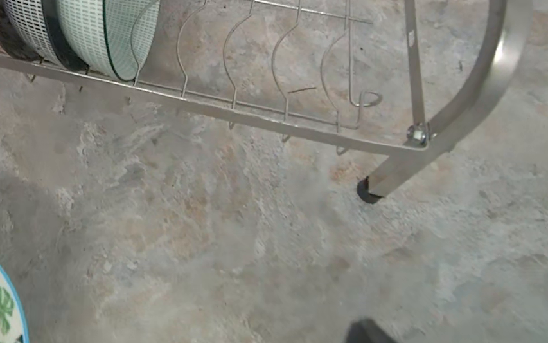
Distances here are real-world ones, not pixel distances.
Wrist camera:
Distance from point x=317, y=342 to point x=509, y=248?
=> 14.9 cm
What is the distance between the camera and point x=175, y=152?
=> 31.5 cm
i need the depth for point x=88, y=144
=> 29.8 cm
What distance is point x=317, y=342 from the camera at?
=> 30.3 cm
